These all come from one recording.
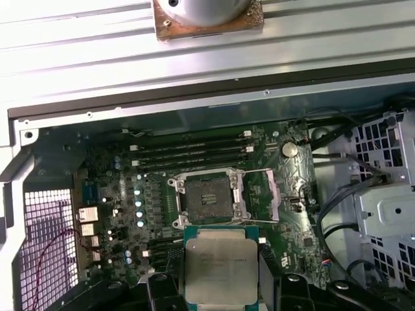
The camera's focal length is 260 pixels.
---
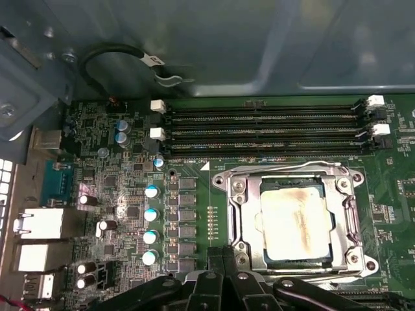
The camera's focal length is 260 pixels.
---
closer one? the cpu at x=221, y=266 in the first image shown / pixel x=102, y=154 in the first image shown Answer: the cpu at x=221, y=266 in the first image shown
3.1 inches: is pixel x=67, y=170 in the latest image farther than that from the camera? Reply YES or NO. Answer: YES
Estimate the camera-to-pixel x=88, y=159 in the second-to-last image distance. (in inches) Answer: about 13.6 inches
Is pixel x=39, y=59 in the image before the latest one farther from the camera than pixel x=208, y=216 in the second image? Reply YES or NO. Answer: YES
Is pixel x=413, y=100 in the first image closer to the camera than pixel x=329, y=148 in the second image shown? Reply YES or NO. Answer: NO
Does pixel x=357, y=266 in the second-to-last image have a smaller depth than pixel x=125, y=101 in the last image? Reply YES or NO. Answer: NO
